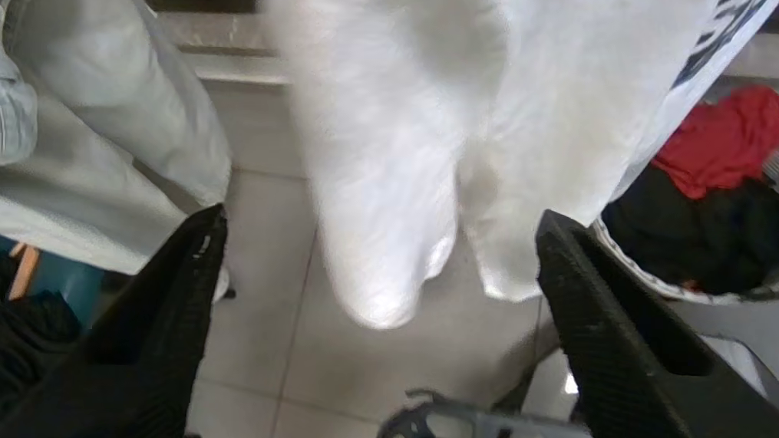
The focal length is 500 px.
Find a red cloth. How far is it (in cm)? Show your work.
Pixel: (731, 132)
Endpoints: (707, 105), (738, 185)
Apparent size = √((738 - 707)² + (185 - 105)²) = 86 px
True size ≈ 15.0 cm
Distance from the camera = focal length × true size / apparent size = 500 × 15.0 / 86 = 87.2 cm
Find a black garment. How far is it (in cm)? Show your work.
Pixel: (714, 242)
Endpoints: (698, 289), (711, 191)
Apparent size = √((711 - 698)² + (289 - 191)²) = 99 px
True size ≈ 18.2 cm
Distance from the camera = focal length × true size / apparent size = 500 × 18.2 / 99 = 91.9 cm
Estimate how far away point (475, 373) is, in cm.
118.1
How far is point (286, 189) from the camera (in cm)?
141.9
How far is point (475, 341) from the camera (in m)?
1.203
